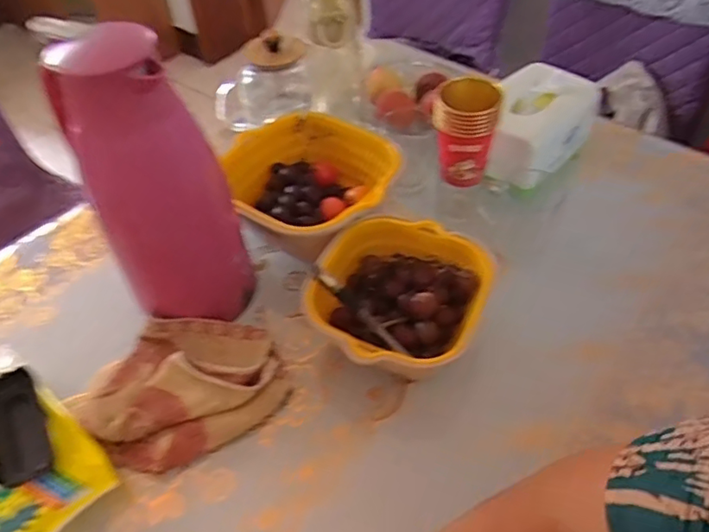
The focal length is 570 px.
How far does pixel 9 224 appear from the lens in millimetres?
1240

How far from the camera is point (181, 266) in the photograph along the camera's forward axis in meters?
0.586

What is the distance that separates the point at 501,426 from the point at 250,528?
0.832ft

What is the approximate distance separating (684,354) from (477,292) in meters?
0.226

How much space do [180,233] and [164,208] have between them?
1.27 inches

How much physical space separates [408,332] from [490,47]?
1049 millimetres

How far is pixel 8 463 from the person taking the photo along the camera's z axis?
1.577 feet

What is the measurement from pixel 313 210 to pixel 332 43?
20.0 cm

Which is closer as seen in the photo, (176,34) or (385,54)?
(385,54)

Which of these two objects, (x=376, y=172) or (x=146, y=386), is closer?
(x=146, y=386)

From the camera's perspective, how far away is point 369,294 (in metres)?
0.602

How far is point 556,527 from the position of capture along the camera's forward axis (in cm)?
35.4

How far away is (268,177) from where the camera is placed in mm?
778

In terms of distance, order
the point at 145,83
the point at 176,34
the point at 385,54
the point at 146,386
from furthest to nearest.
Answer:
the point at 176,34 → the point at 385,54 → the point at 146,386 → the point at 145,83

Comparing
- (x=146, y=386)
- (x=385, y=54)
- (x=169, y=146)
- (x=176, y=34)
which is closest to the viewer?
(x=169, y=146)

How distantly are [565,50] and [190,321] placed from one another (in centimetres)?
104.0

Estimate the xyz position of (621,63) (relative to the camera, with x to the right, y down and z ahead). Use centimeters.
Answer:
(56.8, -43.1, 121.2)

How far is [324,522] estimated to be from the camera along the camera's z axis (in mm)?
501

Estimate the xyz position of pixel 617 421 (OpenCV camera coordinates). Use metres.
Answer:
(0.254, 0.151, 0.552)

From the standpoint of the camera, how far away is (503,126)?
27.78 inches

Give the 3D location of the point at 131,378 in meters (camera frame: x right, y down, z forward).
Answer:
(-0.225, 0.114, 0.575)

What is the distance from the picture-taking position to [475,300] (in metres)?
0.589

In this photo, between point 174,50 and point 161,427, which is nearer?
point 161,427
